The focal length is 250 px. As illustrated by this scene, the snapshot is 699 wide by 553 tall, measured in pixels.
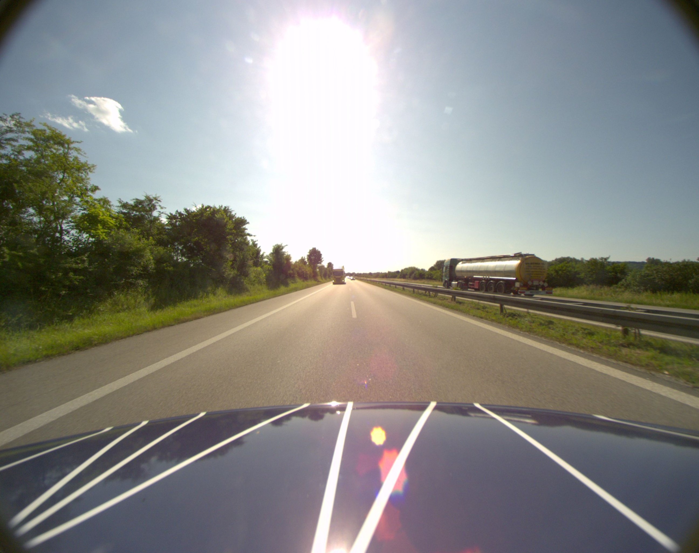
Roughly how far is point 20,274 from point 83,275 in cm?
162

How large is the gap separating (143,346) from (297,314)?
548 centimetres

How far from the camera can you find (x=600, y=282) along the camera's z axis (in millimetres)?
27252

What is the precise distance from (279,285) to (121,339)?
2755 cm

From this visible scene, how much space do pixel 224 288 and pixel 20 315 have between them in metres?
12.8

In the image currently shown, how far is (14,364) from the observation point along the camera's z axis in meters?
4.95

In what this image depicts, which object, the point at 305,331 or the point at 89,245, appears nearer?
the point at 305,331

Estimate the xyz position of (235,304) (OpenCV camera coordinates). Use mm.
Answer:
(-6694, 1446, 14264)

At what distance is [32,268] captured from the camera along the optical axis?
8631 millimetres

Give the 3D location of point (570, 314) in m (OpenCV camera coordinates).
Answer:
(5.14, 0.82, 5.74)

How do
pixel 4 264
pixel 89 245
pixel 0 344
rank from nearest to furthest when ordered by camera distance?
1. pixel 0 344
2. pixel 4 264
3. pixel 89 245

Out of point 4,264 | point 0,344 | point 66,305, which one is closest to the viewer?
point 0,344

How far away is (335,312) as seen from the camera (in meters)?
11.3

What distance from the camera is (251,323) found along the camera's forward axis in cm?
891

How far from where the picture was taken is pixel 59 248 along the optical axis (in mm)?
9552

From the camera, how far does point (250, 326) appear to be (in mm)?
8647

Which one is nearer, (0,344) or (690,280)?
(0,344)

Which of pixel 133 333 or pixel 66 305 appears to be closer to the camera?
pixel 133 333

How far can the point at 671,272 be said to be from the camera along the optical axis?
20489 mm

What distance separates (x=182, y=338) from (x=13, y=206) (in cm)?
1212

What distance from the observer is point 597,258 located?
2810cm

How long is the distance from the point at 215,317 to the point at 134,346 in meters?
4.49

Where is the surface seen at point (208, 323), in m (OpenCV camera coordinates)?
(-5.37, 1.68, 9.27)
